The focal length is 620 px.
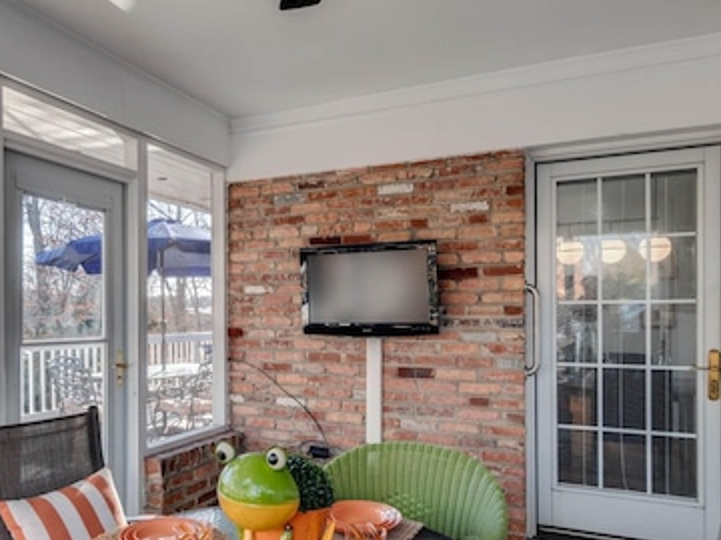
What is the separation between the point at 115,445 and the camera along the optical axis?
311 cm

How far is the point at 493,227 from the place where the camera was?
3495mm

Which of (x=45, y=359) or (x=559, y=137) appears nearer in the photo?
(x=45, y=359)

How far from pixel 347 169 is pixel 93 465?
2333mm

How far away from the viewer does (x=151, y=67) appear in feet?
10.4

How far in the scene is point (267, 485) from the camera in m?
1.24

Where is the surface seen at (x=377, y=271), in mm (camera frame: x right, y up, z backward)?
(82, -14, -3588)

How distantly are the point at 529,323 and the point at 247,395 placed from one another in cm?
177

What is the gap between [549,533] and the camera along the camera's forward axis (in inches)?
136

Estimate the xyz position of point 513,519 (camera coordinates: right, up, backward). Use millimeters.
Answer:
(805, -1338, -3333)

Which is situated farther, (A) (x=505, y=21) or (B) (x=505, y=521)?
(A) (x=505, y=21)

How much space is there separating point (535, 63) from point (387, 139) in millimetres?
843

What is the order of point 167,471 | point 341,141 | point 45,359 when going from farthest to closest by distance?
point 341,141 → point 167,471 → point 45,359

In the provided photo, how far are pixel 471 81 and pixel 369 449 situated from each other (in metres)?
2.14

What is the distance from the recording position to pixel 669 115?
10.6 ft

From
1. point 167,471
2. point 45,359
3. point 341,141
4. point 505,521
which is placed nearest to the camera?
point 505,521

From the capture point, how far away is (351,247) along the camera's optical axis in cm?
365

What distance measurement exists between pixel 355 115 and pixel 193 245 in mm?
1296

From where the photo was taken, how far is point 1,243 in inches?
95.7

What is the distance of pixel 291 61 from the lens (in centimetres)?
318

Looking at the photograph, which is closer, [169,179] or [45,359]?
[45,359]

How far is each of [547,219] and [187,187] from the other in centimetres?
221

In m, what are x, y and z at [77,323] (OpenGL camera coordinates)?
(-1.41, -0.26, -2.91)
